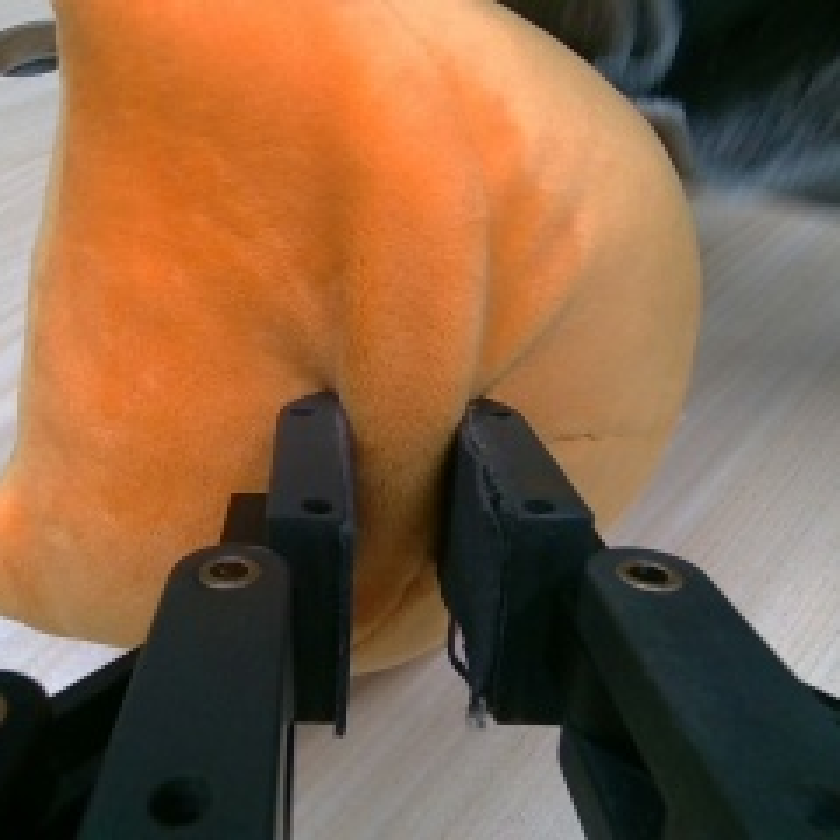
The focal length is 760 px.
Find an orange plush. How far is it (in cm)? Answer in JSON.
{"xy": [369, 215], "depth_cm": 8.9}
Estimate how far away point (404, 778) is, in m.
0.154
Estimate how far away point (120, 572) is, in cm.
9.5
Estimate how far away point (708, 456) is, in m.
0.200
